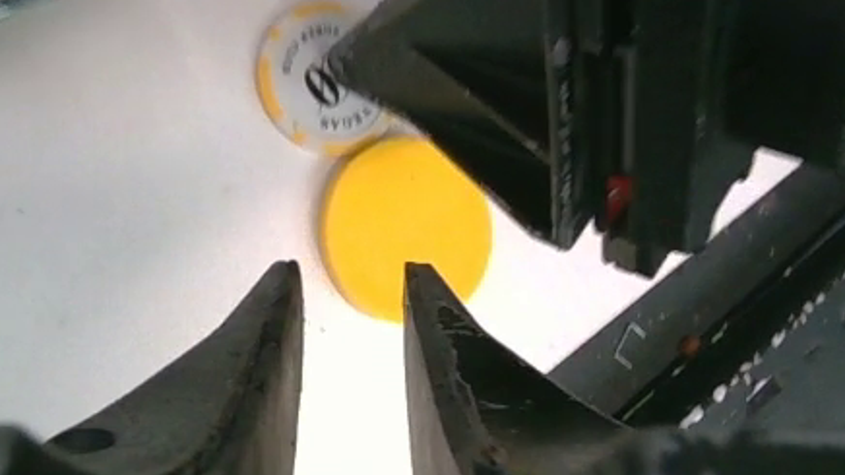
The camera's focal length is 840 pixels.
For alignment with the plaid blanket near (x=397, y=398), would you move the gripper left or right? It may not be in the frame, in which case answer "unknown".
unknown
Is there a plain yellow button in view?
Yep.
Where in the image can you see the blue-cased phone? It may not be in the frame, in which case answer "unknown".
unknown
